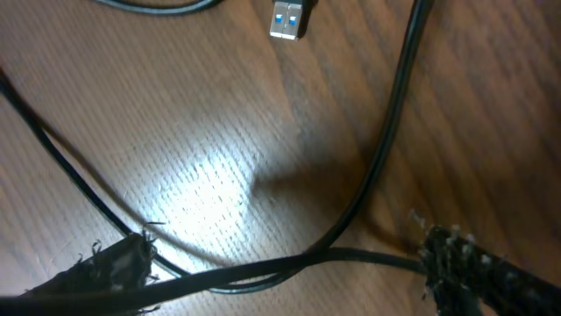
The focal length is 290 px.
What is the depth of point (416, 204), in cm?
11.9
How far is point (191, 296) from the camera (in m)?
0.15
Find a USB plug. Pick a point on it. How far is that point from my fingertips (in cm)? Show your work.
Where the fingertips would meet: pixel (277, 261), depth ≈ 9.5 cm
USB plug: pixel (287, 30), depth ≈ 12.1 cm
Forward = object depth - fingertip depth = 12.1 - 9.5 = 2.6 cm
Right of the fingertips ≈ 0.4 cm
Down from the fingertips ≈ -8.8 cm
Straight-line distance = √(forward² + right² + down²) = √(2.6² + 0.4² + (-8.8)²) = 9.2 cm
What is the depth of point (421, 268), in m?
0.12
